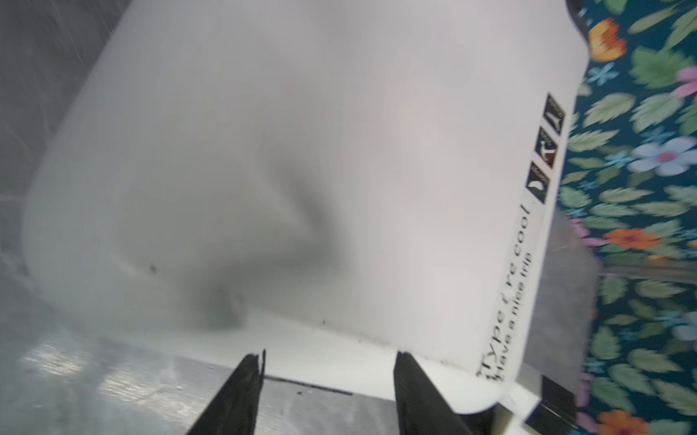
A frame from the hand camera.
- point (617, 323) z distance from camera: 73.5 cm
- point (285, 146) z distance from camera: 11.2 cm
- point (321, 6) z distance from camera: 12.1 cm
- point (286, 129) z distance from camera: 11.2 cm
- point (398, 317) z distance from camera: 13.5 cm
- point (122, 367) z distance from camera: 24.5 cm
